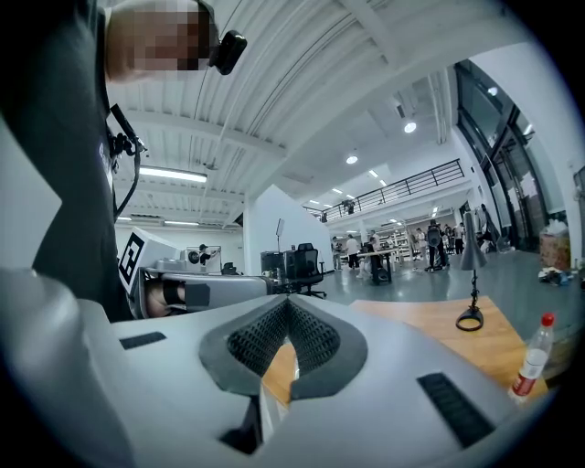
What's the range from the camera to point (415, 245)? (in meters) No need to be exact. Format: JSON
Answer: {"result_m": 4.01}
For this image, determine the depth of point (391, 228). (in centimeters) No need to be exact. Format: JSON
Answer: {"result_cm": 478}
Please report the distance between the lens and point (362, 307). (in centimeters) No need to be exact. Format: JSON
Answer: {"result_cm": 89}
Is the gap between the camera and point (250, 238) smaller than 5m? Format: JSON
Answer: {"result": true}
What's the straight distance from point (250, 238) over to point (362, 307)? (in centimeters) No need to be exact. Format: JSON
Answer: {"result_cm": 286}
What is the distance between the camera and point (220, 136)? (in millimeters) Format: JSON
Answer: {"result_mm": 1406}
